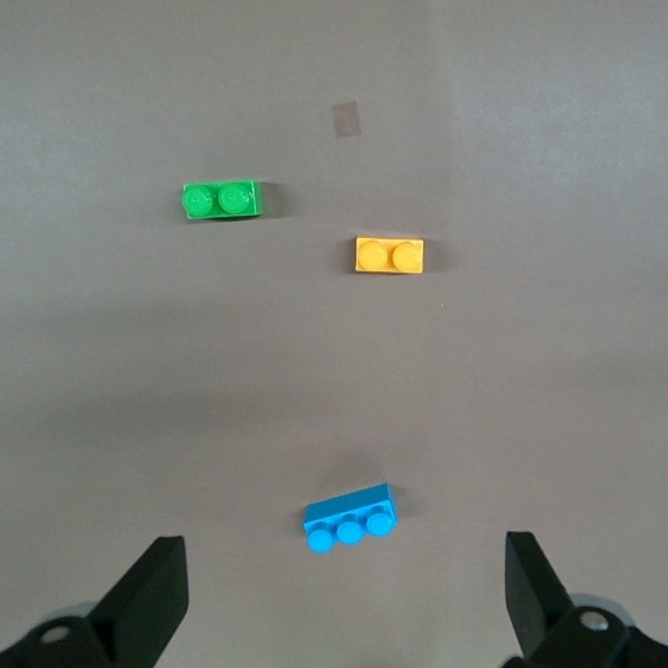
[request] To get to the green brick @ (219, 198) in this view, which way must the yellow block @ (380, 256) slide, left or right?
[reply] left
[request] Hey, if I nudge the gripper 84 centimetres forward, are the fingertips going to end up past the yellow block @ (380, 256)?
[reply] Yes
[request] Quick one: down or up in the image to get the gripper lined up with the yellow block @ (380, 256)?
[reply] up
